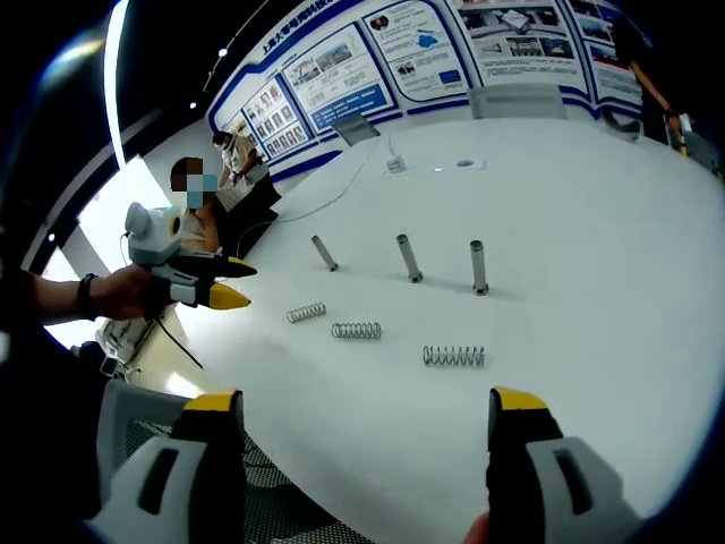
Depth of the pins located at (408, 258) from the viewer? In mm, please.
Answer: 242 mm
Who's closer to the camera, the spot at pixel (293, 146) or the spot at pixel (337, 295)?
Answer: the spot at pixel (337, 295)
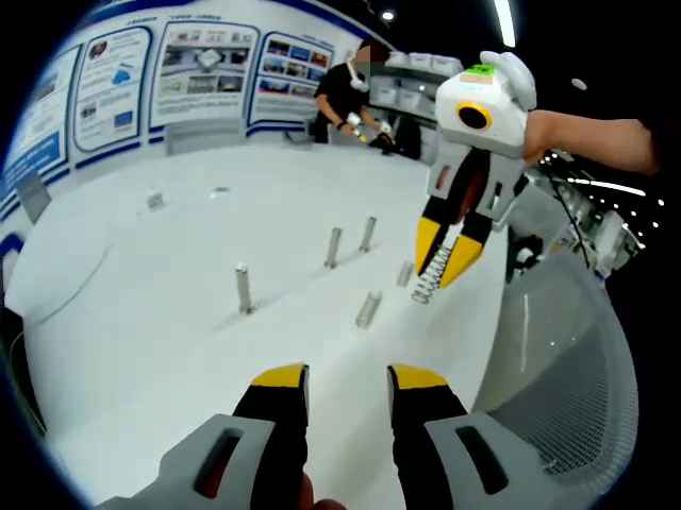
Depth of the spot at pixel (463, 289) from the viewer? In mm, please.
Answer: 330 mm
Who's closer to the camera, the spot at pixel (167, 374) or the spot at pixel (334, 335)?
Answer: the spot at pixel (167, 374)
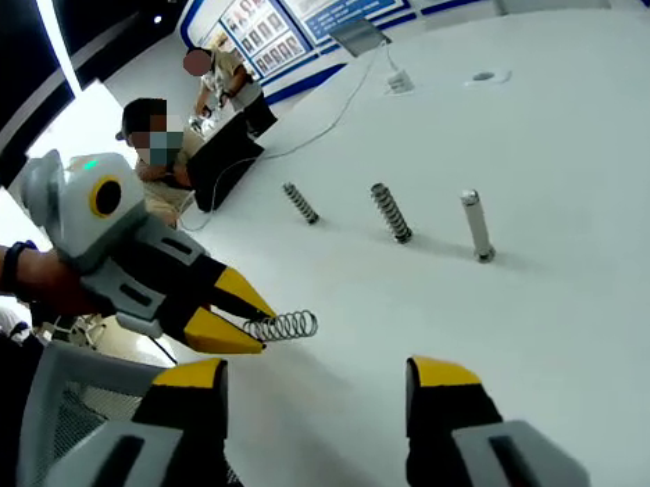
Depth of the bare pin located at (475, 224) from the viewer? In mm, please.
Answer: 169 mm
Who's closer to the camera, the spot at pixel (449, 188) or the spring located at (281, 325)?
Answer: the spring located at (281, 325)
